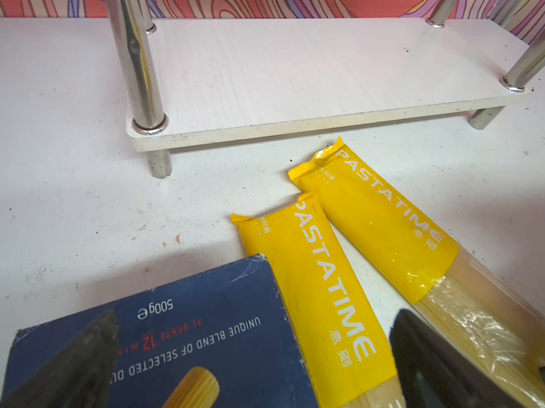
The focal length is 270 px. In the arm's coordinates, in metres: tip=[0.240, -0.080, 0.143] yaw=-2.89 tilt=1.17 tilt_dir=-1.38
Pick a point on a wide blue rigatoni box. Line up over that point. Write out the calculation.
Wide blue rigatoni box: at (209, 363)
Going straight down, the gripper lands at: (236, 361)
Offset right in the picture ~ -0.014 m
Offset up in the picture ~ -0.001 m
Picture right, in the arm's axes = (cos(yaw), sin(yaw)) = (cos(-2.89), sin(-2.89)) = (-0.969, -0.249)
Picture up, in the arm's axes = (-sin(yaw), cos(yaw)) = (0.249, -0.969)
Move = offset right * picture right + offset up * picture up = -0.014 * (-0.969, -0.249) + (-0.001) * (0.249, -0.969) = (0.013, 0.004) m
New position = tip + move = (0.240, -0.080) + (0.013, 0.004) = (0.253, -0.076) m
Length of the move = sqrt(0.013**2 + 0.004**2) = 0.014 m
Lined up already (within 0.02 m)? 0.014 < 0.02, so yes
